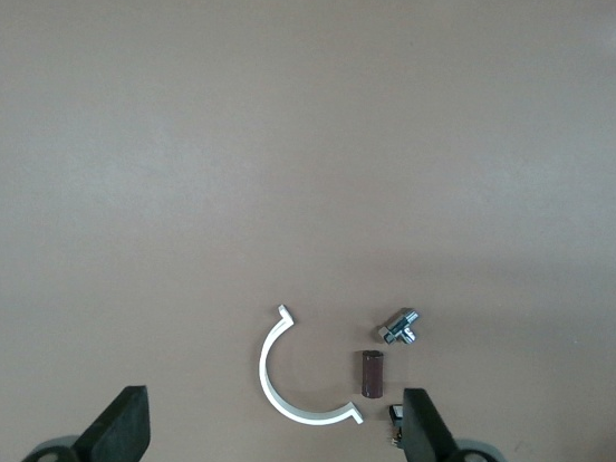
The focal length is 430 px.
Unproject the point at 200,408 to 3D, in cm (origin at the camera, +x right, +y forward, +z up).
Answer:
(-15.6, 61.1, -25.7)

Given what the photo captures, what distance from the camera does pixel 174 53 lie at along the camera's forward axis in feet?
1.934

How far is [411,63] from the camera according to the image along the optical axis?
601 millimetres

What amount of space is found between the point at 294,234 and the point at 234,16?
1.003ft

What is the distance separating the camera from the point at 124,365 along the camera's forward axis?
605 millimetres

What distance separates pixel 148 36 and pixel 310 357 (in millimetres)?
496

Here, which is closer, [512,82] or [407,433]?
[407,433]

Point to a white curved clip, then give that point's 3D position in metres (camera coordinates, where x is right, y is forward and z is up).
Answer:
[270,396], at (-0.052, 0.591, -0.231)

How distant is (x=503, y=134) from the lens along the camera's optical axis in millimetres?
610

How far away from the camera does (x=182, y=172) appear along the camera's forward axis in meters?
0.596

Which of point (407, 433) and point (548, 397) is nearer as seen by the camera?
point (407, 433)

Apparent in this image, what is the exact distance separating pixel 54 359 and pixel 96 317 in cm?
8.8

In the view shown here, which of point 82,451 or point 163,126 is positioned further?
point 163,126

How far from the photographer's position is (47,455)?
3.95 inches

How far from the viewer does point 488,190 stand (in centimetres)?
61.2

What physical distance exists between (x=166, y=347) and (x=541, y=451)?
1.884 ft

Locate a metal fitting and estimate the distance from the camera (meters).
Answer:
(400,326), 0.597 meters

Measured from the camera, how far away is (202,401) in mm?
611

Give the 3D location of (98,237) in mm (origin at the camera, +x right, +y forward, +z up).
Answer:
(-292, 596, -9)
